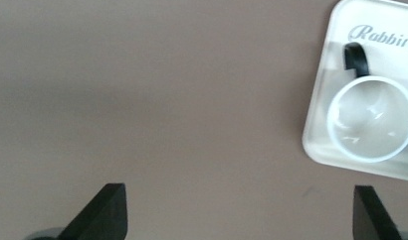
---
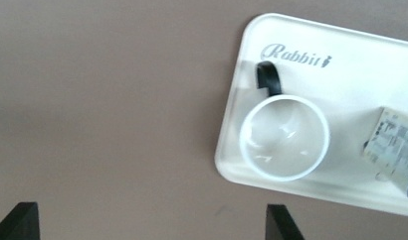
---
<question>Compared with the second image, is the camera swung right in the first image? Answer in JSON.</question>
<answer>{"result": "no"}</answer>
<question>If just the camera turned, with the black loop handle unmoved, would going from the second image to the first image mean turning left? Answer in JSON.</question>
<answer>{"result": "yes"}</answer>
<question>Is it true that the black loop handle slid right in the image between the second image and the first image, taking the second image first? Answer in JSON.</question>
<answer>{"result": "yes"}</answer>
